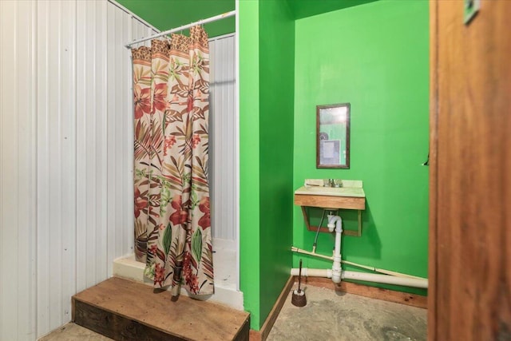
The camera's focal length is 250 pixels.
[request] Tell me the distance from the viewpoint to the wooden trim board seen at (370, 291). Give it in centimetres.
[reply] 193.3 centimetres.
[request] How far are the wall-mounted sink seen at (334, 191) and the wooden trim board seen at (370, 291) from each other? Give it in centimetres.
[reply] 85.2 centimetres.
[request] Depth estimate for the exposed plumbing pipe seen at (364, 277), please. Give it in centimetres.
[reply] 192.3 centimetres.
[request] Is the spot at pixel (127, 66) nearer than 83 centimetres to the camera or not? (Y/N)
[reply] N.
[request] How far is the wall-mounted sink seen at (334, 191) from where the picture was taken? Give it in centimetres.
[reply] 181.5 centimetres.
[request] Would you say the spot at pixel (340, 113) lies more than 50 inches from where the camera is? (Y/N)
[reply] Y.
